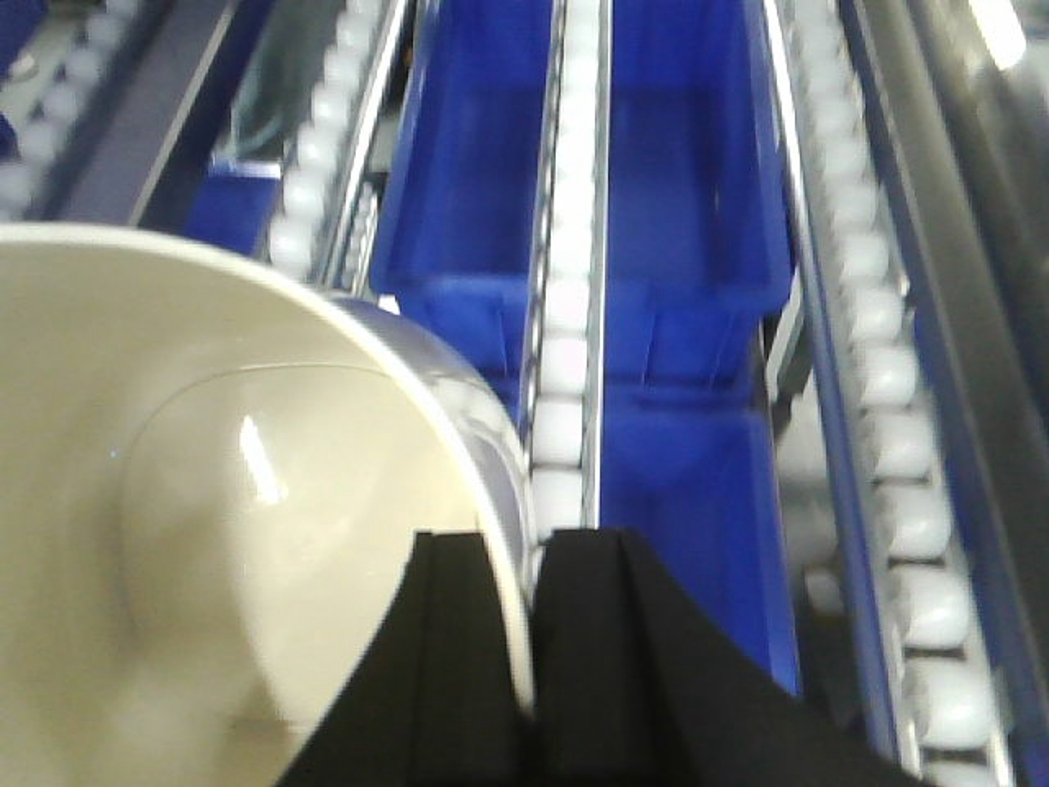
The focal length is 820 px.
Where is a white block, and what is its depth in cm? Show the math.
Position in the image: (948, 692)
Opposite edges: (910, 704), (992, 704)
Size in pixels = 992 - 910 = 82 px
Real size ≈ 2.8 cm
Depth = focal length · real size / size in pixels = 820 · 2.8 / 82 = 28.0 cm
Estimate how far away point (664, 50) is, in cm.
94.9
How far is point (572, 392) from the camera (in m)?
0.371
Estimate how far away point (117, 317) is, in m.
0.135
